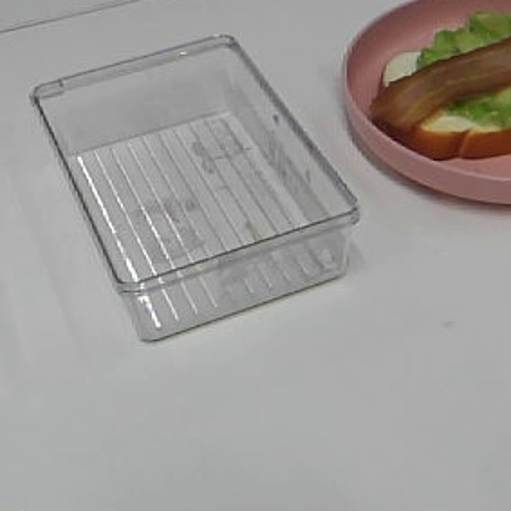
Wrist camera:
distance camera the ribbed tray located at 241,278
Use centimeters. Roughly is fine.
About 47 cm from the camera.
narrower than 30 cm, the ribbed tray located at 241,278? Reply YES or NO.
YES
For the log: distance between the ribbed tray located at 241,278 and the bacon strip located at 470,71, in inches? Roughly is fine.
My estimate is 8 in.
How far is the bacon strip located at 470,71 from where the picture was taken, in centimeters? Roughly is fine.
I'd say 56 cm.
